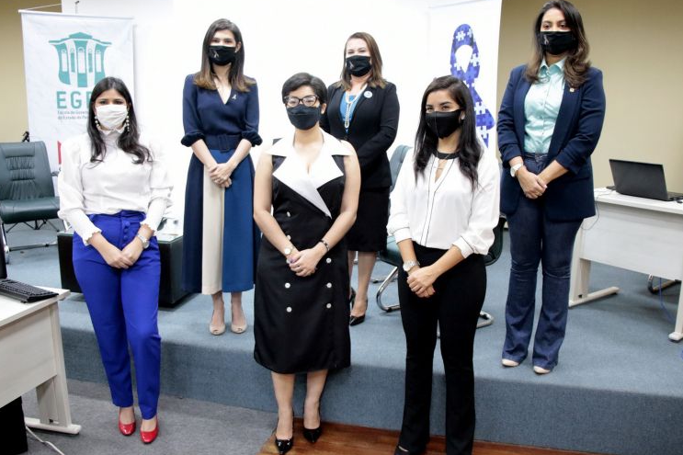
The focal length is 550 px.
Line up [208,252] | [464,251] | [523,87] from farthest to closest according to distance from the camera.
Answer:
1. [208,252]
2. [523,87]
3. [464,251]

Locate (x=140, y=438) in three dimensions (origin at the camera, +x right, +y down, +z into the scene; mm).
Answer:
(-897, 942, 2427)

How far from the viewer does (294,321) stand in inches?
86.0

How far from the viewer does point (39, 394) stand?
2479 mm

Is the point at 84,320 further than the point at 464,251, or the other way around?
the point at 84,320

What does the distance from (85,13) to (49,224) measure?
7.91 feet

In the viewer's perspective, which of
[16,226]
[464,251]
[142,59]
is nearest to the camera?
[464,251]

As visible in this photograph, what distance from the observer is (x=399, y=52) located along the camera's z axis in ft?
13.9

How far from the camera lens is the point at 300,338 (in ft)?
7.21

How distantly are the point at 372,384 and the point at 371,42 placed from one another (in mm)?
1618

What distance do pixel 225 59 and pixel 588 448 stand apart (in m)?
2.38

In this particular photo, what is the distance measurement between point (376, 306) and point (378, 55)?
1.47 meters

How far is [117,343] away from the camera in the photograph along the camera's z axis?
7.65 feet

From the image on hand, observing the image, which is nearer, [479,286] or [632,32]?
[479,286]

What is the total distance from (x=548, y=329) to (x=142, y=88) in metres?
3.98

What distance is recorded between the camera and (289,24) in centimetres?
433

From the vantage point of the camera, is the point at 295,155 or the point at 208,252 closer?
the point at 295,155

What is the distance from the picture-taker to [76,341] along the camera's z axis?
2965 millimetres

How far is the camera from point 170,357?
9.17 feet

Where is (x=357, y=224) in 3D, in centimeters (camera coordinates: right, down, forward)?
(8, -1, 280)

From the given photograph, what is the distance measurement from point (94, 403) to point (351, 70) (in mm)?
2110

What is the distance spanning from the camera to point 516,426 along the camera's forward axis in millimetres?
2383

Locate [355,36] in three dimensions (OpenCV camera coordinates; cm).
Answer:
(7, -92, 263)
